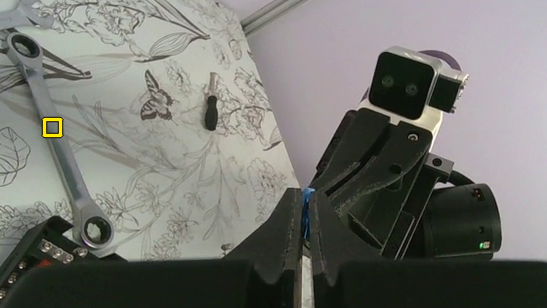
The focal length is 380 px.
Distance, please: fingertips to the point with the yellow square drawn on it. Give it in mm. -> approximately 340 millimeters
